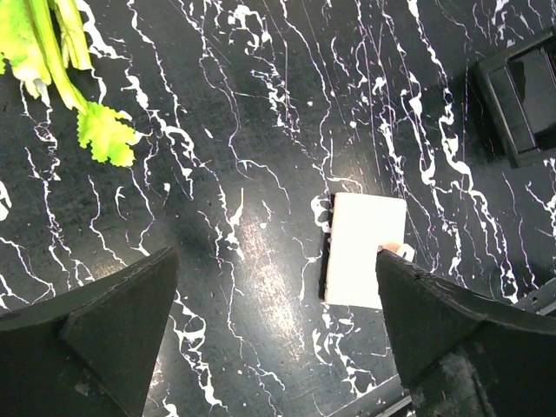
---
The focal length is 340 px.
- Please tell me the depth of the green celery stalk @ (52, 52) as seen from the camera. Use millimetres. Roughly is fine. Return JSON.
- {"result_mm": 241}
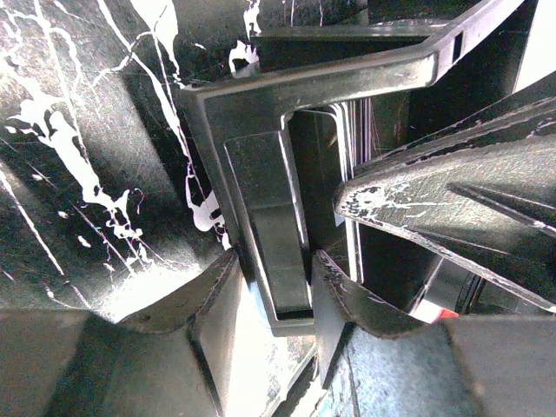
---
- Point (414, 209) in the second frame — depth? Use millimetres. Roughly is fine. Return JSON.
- {"result_mm": 105}
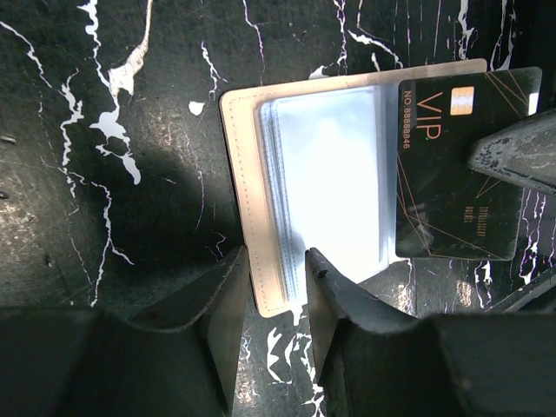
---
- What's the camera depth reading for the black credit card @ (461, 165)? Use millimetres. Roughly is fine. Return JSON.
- {"result_mm": 149}
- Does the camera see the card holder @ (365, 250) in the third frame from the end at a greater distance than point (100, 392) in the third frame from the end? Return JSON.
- {"result": true}
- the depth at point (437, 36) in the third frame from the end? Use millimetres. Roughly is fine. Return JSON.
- {"result_mm": 370}
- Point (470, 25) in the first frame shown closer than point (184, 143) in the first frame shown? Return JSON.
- {"result": false}
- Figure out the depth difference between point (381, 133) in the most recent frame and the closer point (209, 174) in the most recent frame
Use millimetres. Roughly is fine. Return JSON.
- {"result_mm": 31}
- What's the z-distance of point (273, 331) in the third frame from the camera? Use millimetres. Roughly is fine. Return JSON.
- {"result_mm": 172}
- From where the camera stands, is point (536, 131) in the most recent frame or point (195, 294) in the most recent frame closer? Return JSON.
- {"result": "point (195, 294) in the most recent frame"}
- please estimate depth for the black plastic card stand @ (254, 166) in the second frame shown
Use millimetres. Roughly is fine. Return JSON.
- {"result_mm": 104}
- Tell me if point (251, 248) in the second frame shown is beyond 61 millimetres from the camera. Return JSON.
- {"result": true}
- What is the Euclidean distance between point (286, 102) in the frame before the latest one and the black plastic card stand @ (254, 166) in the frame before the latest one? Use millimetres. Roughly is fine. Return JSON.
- {"result_mm": 23}
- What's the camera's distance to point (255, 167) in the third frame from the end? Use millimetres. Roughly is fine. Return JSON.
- {"result_mm": 310}
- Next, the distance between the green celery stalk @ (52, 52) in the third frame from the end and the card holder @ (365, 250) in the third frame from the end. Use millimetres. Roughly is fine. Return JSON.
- {"result_mm": 299}
